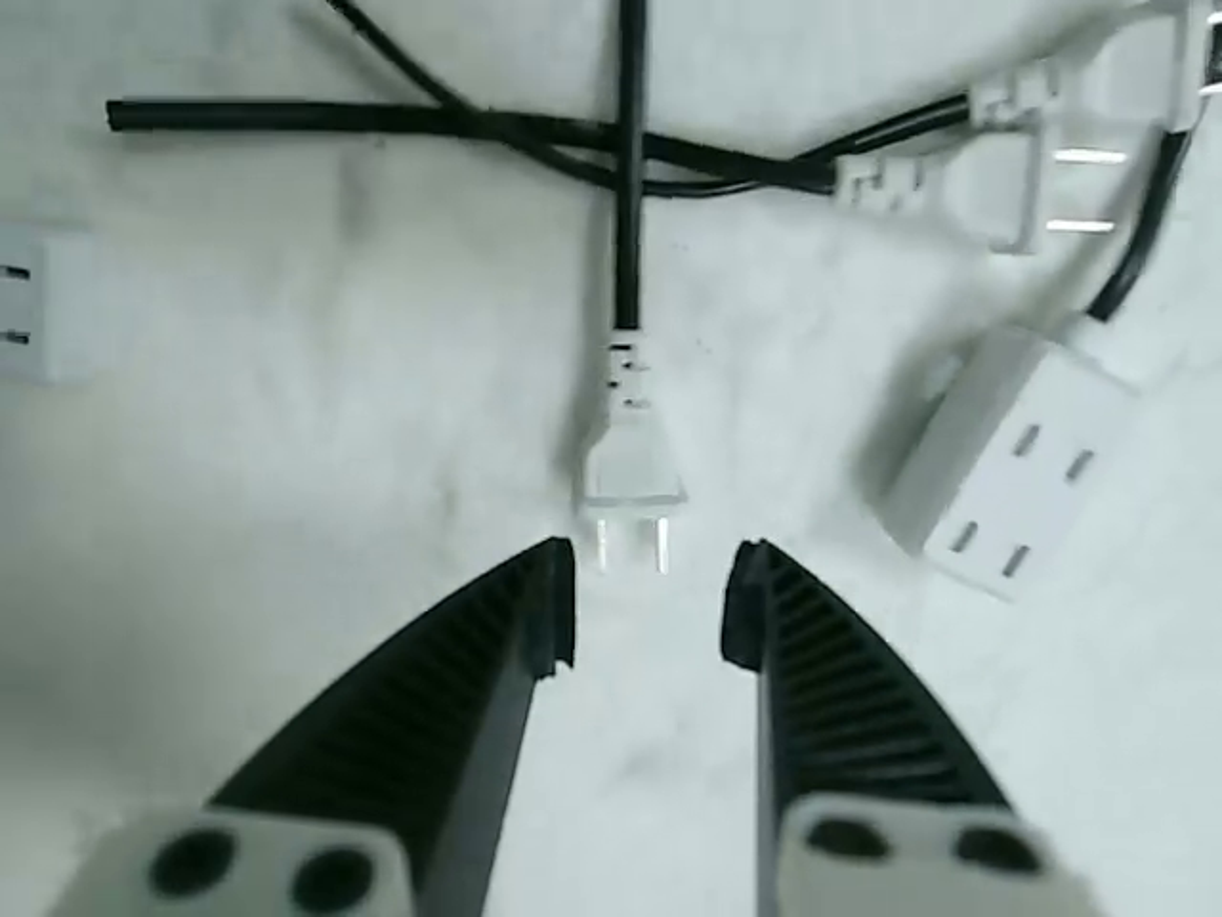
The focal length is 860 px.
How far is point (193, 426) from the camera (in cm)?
17.8
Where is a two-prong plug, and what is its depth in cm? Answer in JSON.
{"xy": [631, 465], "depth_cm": 17.7}
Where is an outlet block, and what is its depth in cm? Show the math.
Position in the image: (1003, 480)
Edges: (946, 566), (1071, 354)
Apparent size = sqrt((1071 - 946)^2 + (566 - 354)^2) = 246 px
True size: about 4.5 cm
Distance = focal length * true size / apparent size = 860 * 4.5 / 246 = 15.7 cm
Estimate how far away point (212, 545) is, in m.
0.186
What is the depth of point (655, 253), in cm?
17.0
